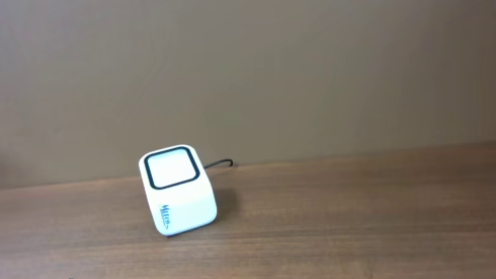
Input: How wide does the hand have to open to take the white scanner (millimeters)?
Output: roughly 88 millimetres
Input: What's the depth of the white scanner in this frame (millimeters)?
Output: roughly 456 millimetres
